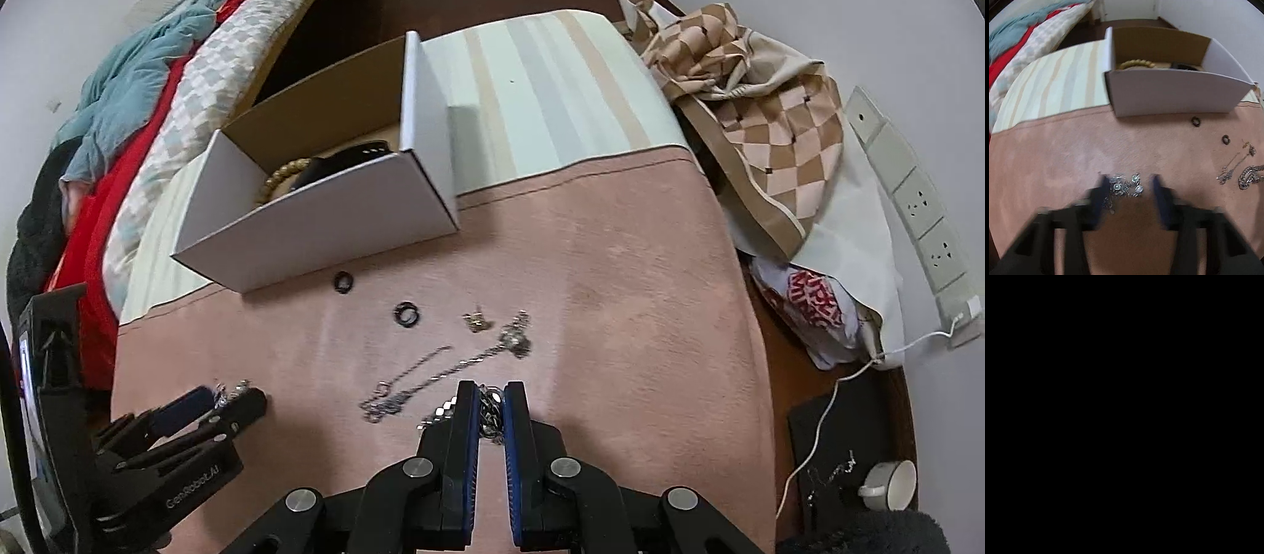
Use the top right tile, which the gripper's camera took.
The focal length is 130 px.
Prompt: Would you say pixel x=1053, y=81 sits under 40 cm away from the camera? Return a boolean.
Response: True

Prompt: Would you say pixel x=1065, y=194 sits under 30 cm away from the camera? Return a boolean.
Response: True

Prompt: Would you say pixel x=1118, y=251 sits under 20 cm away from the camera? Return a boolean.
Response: True

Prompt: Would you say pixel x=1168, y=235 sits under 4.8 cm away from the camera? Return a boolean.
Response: False

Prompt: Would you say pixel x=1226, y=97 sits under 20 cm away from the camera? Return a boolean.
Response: True

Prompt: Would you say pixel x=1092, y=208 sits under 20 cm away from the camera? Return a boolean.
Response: True

